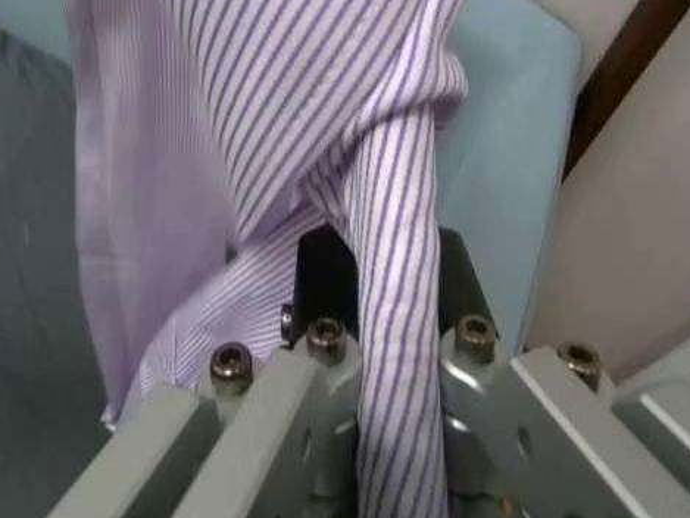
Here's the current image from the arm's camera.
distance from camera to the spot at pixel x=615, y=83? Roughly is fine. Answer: Roughly 0.64 m.
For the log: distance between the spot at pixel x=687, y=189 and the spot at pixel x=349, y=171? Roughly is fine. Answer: My estimate is 0.85 m.
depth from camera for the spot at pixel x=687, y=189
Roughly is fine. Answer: 0.77 m.
